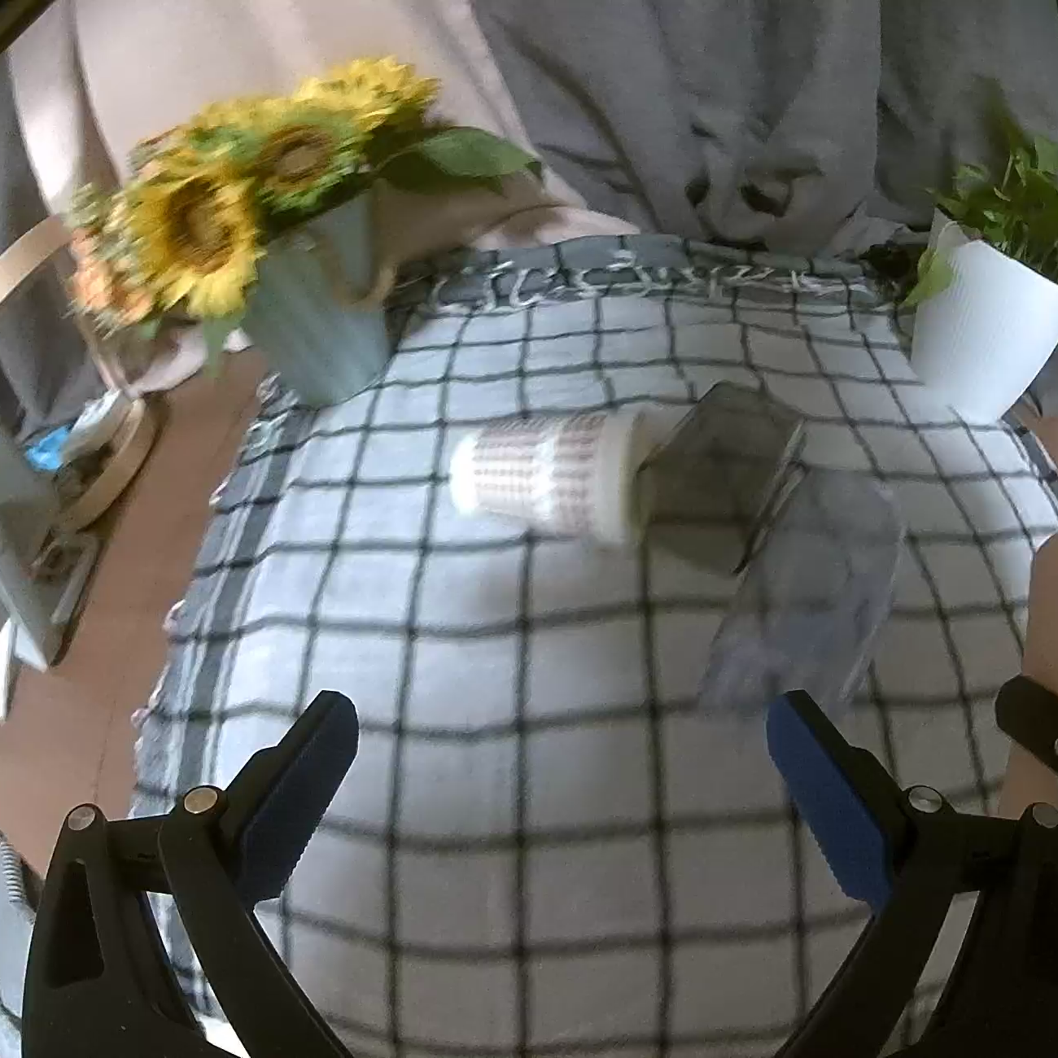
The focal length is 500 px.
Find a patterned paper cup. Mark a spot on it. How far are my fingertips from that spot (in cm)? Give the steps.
Where the fingertips would meet: at (560, 682), depth ≈ 13.1 cm
Patterned paper cup: at (551, 472), depth ≈ 23.1 cm
Ahead = object depth - fingertip depth = 23.1 - 13.1 = 10.0 cm
Right of the fingertips ≈ -0.4 cm
Down from the fingertips ≈ -7.2 cm
Distance = √(ahead² + right² + down²) = √(10.0² + (-0.4)² + (-7.2)²) = 12.3 cm
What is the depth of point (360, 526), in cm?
29.4
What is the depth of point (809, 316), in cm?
39.1
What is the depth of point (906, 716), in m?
0.198
